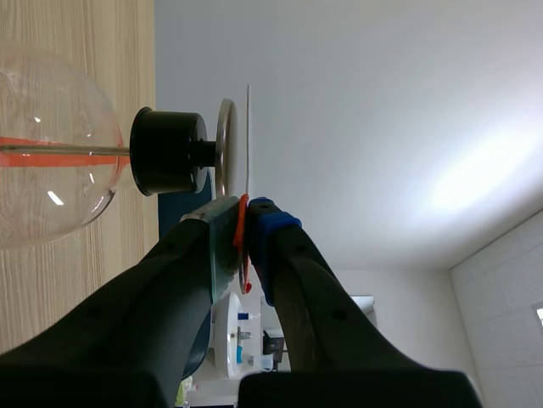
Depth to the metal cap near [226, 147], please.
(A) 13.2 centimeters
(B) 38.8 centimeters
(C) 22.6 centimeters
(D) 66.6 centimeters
A
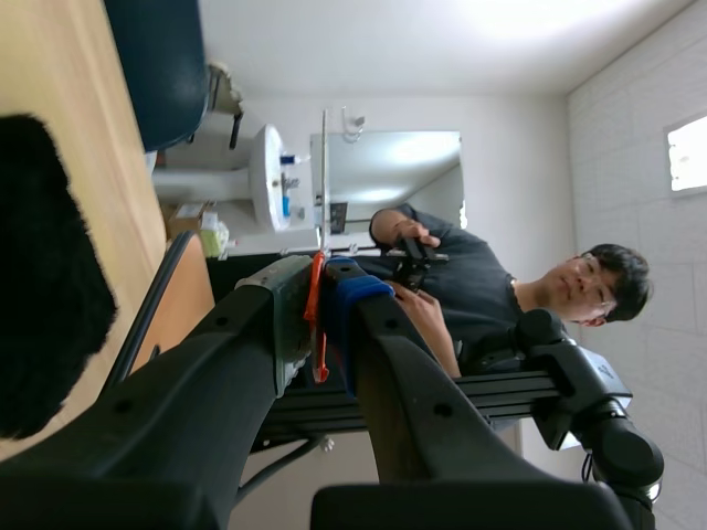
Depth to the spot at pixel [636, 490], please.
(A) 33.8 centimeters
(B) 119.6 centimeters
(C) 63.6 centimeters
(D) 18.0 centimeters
C
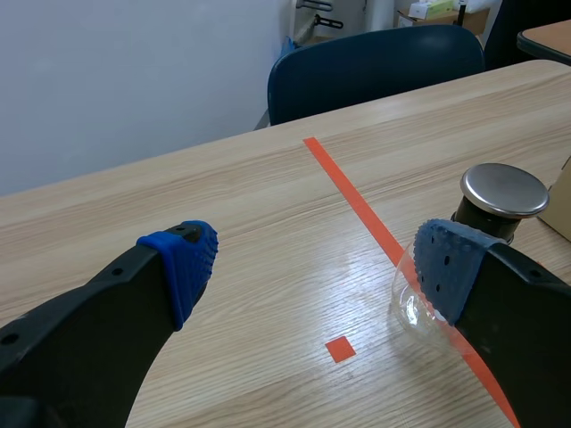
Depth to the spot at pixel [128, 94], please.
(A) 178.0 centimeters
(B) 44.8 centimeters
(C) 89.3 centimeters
C
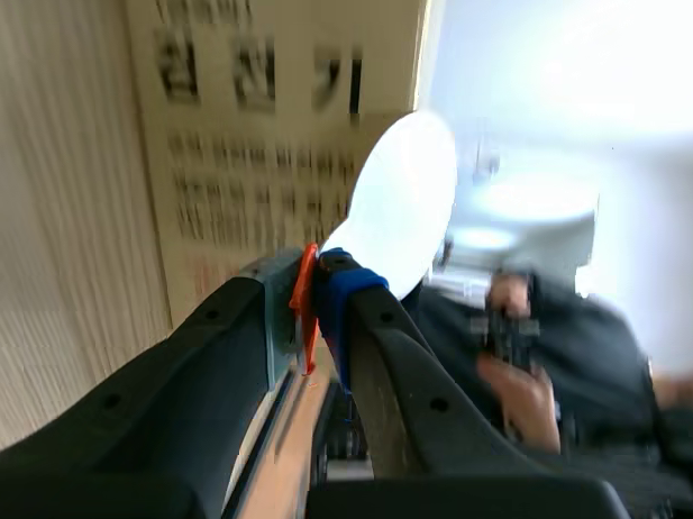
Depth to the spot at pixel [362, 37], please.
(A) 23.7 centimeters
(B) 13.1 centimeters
B
